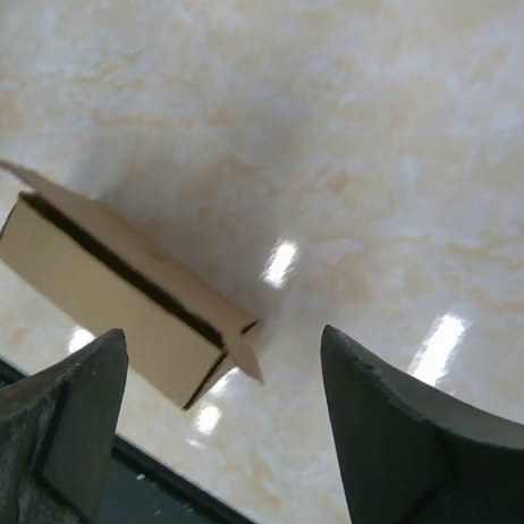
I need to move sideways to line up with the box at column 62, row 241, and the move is 0.11 m left.
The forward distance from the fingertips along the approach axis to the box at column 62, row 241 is 0.13 m.
